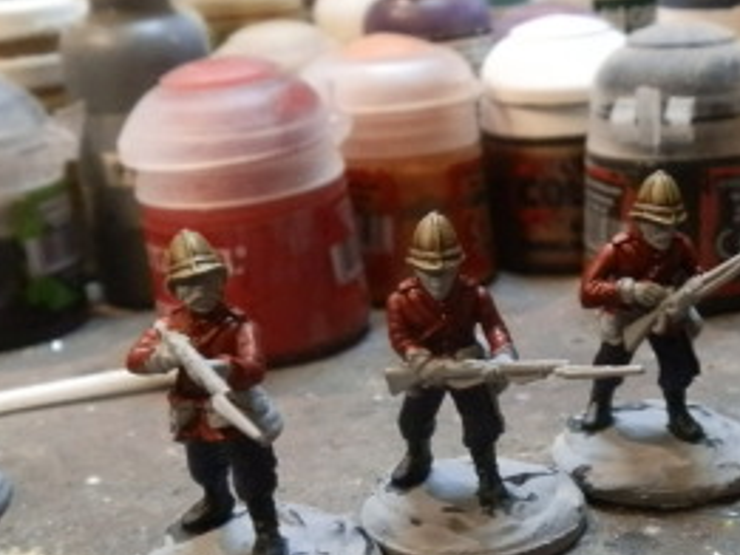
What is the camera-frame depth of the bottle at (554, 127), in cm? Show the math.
Opposite edges: (564, 13), (514, 271)
Real span across the view ≈ 4.7 cm
Span in the image = √((564 - 514)² + (271 - 13)²) = 263 px
Focal length ≈ 1230 px
Distance from the camera = focal length × real span / span in the image = 1230 × 4.7 / 263 = 22.0 cm
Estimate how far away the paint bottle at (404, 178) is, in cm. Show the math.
Opposite edges: (406, 34), (480, 281)
Real span across the view ≈ 4.4 cm
Span in the image = √((480 - 406)² + (281 - 34)²) = 258 px
Distance from the camera = focal length × real span / span in the image = 1230 × 4.4 / 258 = 21.0 cm
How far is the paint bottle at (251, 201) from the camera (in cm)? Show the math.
Opposite edges: (205, 59), (286, 364)
Real span across the view ≈ 4.8 cm
Span in the image = √((286 - 205)² + (364 - 59)²) = 316 px
Distance from the camera = focal length × real span / span in the image = 1230 × 4.8 / 316 = 18.7 cm
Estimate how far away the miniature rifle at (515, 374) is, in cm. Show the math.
Opposite edges: (386, 383), (641, 363)
Real span across the view ≈ 2.7 cm
Span in the image = √((641 - 386)² + (383 - 363)²) = 256 px
Distance from the camera = focal length × real span / span in the image = 1230 × 2.7 / 256 = 13.0 cm
